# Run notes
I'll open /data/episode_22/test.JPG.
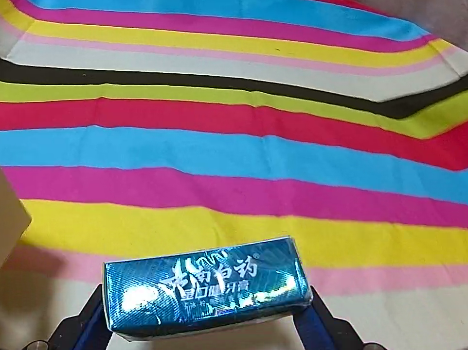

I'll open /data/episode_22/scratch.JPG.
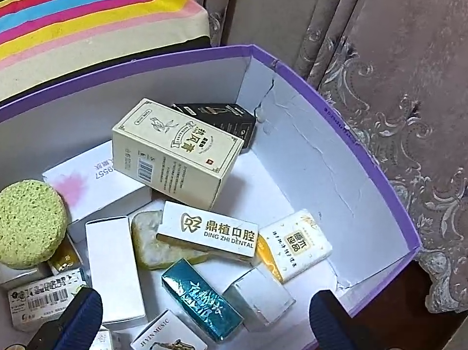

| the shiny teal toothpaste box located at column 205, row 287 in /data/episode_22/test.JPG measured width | 25 mm |
